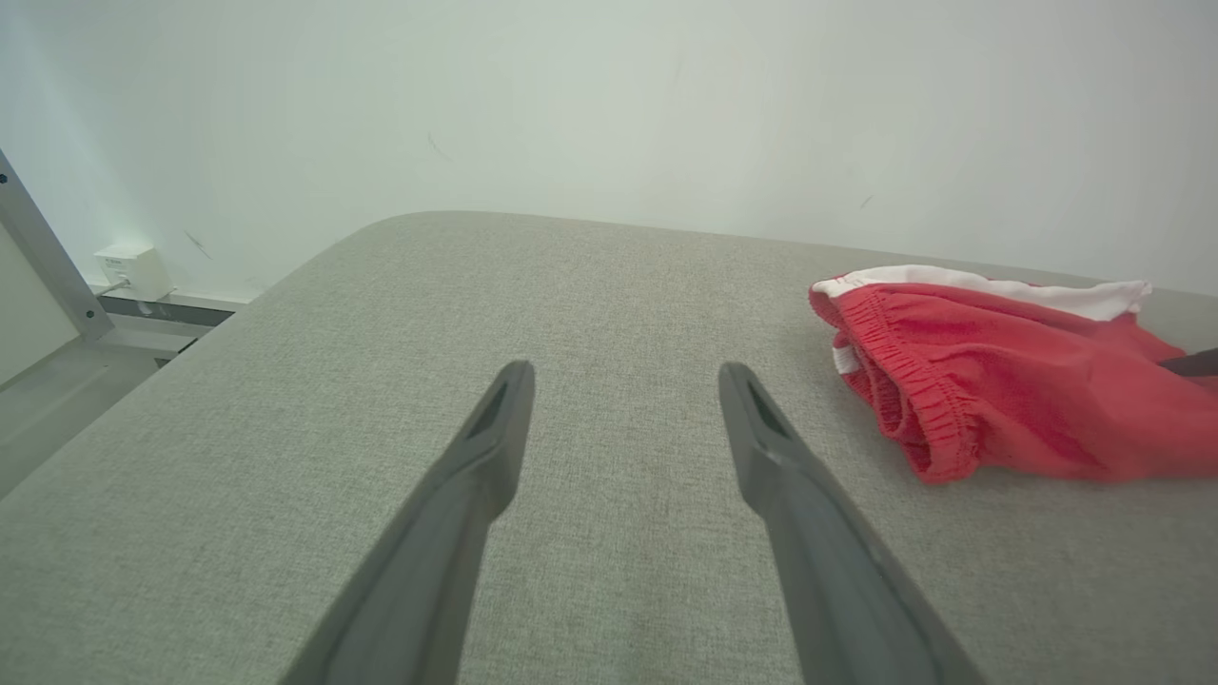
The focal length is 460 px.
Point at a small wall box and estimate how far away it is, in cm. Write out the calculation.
Position in the image: (133, 268)
Edges: (122, 244), (148, 300)
Size in pixels = √((148 - 122)² + (300 - 244)²) = 62 px
Physical size ≈ 10.6 cm
Distance = focal length · physical size / size in pixels = 460 · 10.6 / 62 = 78.6 cm
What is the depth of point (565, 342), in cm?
28.7
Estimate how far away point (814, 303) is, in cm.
25.3
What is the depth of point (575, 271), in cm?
36.3
